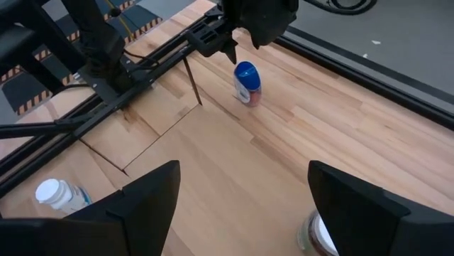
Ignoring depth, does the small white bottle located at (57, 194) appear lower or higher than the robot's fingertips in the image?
lower
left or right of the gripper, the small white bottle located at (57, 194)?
left
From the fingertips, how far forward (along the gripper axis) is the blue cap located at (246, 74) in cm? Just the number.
36.8
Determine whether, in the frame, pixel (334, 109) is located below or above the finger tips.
above
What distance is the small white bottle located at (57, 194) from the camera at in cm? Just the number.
38.5
